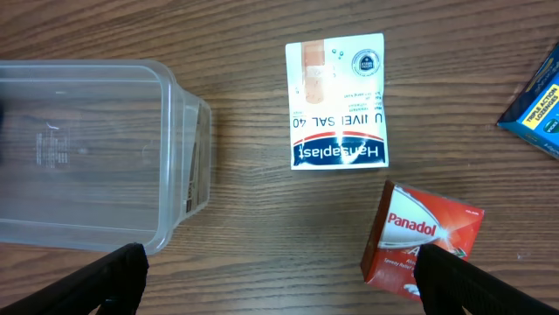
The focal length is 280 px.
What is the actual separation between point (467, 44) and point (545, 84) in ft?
0.215

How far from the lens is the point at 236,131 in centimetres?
28.3

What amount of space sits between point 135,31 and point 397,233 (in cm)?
32.5

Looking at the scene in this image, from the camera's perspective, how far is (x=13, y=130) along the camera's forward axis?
328 millimetres

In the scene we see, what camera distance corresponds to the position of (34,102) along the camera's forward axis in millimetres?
323

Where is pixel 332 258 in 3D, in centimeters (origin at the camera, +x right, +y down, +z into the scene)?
(5.3, 9.7, 26.9)

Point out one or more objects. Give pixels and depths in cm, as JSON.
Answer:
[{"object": "white Hansaplast box", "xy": [337, 100], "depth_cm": 23.1}, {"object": "red Panadol box", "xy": [429, 236], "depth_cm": 22.6}, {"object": "blue box", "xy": [537, 100], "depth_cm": 21.0}]

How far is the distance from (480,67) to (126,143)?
35.0cm

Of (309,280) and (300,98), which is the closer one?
(300,98)

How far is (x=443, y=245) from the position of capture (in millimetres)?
225

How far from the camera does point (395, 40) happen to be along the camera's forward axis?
0.255 meters

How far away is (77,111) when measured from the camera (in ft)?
1.028

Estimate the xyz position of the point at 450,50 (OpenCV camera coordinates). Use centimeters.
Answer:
(15.3, -9.3, 24.7)

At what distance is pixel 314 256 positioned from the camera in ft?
0.893

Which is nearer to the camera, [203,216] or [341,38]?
[341,38]

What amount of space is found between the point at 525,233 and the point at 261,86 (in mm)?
267

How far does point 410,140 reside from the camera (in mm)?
255

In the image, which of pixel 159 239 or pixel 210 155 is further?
pixel 210 155
